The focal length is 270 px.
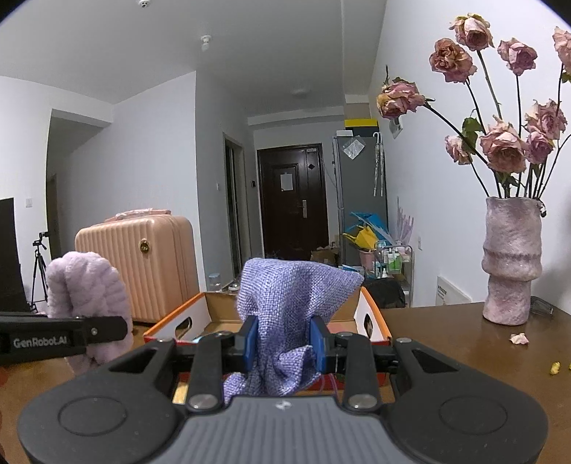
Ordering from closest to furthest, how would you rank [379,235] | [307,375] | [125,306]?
1. [307,375]
2. [125,306]
3. [379,235]

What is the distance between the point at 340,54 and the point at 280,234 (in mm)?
3171

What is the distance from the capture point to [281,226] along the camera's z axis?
482.0 centimetres

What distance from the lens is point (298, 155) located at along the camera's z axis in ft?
15.288

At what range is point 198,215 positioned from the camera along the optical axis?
2734mm

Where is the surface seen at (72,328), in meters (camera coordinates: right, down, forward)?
(-0.125, 0.052, 0.114)

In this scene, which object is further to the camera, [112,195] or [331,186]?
[331,186]

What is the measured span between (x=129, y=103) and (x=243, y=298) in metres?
3.708

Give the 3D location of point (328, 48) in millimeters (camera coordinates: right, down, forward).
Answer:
(449, -1954, 2368)

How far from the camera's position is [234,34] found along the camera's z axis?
2.028 metres

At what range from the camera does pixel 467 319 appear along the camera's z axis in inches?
16.76

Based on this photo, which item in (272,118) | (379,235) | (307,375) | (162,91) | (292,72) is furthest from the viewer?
(272,118)

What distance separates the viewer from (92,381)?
0.050m

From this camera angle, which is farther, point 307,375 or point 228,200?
point 228,200

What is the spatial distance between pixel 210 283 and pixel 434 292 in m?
2.305

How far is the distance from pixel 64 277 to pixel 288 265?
5.82 inches

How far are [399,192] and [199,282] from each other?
2.204 metres

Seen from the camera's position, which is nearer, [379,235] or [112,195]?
[379,235]

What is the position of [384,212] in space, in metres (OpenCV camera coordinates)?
(1.081, -0.231, 2.831)

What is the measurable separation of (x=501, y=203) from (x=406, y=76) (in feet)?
5.156

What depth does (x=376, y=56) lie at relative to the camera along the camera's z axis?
2.238m

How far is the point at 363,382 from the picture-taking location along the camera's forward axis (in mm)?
62

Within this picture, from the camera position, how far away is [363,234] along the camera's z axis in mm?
2555
